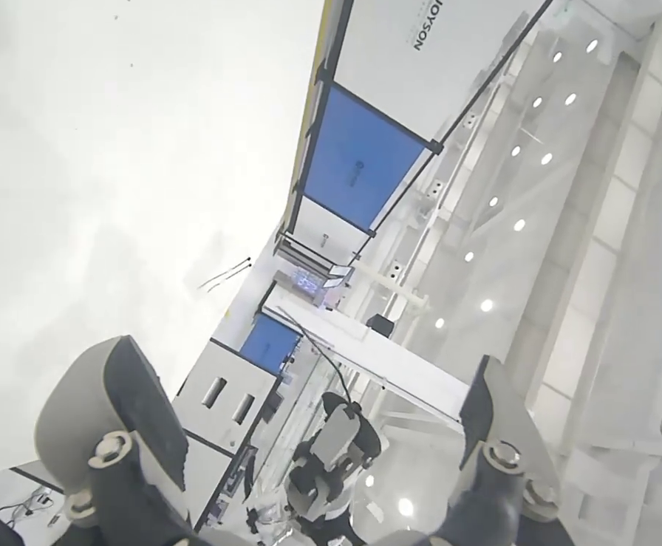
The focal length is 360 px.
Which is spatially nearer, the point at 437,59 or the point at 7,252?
the point at 7,252

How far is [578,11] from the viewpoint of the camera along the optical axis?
465.1 cm

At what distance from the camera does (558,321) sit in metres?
3.681

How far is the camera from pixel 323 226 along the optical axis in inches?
144.62

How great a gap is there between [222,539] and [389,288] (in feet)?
16.099

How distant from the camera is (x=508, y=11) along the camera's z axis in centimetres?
191.7

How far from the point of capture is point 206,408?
46.91 inches

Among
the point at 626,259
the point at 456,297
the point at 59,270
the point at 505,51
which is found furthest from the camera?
the point at 456,297

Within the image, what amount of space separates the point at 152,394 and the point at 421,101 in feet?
8.576

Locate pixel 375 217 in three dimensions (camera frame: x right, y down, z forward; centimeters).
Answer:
(40.5, -48.2, 323.3)

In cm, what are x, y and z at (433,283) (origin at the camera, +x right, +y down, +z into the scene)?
(154.0, 18.5, 517.4)

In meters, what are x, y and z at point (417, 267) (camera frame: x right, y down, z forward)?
(1.304, -0.046, 5.199)

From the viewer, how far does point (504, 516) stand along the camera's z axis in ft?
0.211

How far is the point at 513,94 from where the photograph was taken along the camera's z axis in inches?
216.40

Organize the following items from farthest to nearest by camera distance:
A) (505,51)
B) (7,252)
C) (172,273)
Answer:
(505,51) > (172,273) > (7,252)

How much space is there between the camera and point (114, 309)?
300 millimetres

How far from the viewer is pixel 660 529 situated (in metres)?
2.272

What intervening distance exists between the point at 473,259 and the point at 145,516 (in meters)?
5.614

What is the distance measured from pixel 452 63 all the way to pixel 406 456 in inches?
157.20

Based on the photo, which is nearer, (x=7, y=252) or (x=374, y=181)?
(x=7, y=252)

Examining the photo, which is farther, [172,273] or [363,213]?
[363,213]

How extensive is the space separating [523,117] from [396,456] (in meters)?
5.235

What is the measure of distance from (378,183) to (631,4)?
155.07 inches
